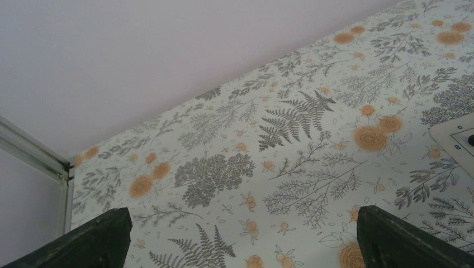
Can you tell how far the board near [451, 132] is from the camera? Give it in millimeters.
326 mm

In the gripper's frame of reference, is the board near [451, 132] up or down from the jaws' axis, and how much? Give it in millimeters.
down: 65 mm

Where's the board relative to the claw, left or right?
right

